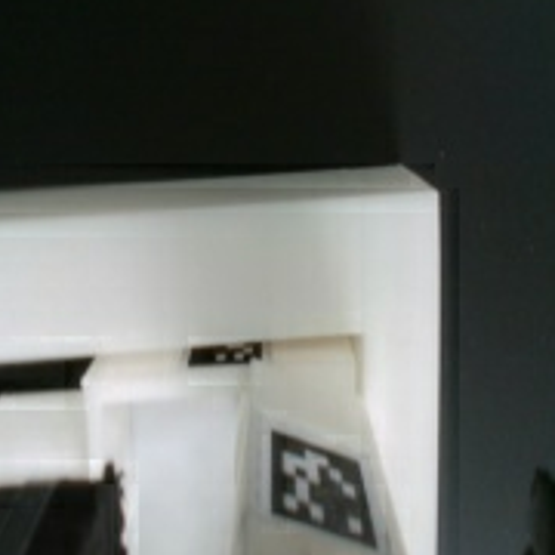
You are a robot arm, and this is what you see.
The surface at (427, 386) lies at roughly 0.129 m from the camera.
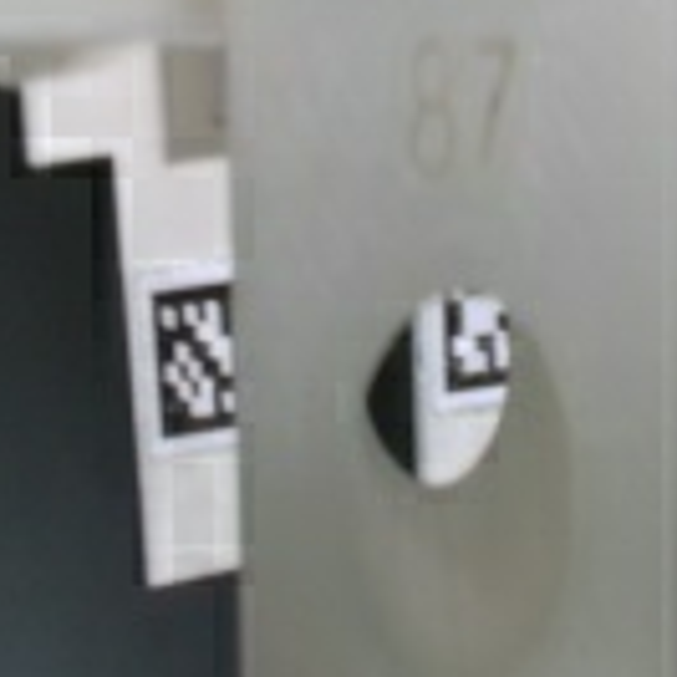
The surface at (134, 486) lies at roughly 0.219 m from the camera.
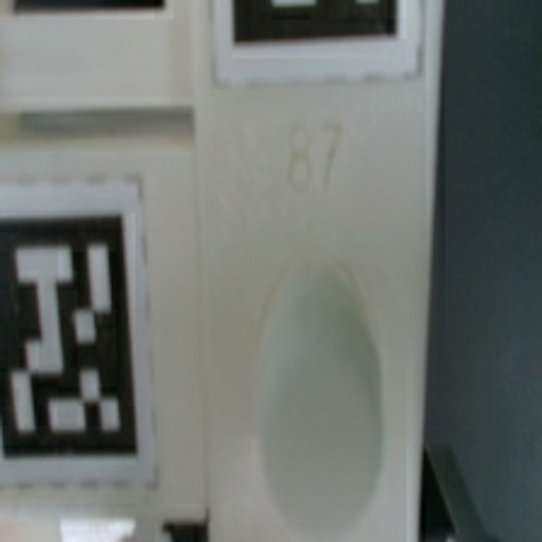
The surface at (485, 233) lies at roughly 0.150 m from the camera.
